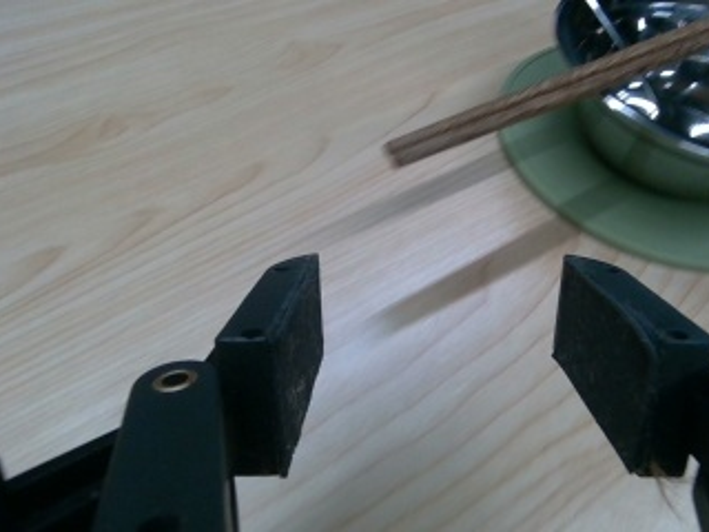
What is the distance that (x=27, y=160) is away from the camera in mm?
217

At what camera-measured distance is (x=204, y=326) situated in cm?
18.3

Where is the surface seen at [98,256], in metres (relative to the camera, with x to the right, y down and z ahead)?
(-0.098, -0.004, 0.192)

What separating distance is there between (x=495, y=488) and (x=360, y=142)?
21.1 centimetres

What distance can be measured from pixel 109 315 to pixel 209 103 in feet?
0.52

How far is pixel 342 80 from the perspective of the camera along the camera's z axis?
0.34 metres

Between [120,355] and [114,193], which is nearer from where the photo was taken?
[120,355]

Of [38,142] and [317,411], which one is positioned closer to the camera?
[317,411]

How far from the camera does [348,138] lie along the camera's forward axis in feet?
0.99

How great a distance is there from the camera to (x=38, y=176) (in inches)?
8.35

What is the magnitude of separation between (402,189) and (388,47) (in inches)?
5.75

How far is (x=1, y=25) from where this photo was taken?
28.0 cm

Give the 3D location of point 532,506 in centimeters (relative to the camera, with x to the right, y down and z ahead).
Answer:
(6.4, 8.6, 16.7)

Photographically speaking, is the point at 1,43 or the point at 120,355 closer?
the point at 120,355

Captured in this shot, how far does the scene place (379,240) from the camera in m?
0.24

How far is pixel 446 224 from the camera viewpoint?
0.882ft

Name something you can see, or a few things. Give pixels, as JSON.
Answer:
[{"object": "wooden stick", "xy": [588, 72]}]

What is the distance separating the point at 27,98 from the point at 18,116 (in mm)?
16
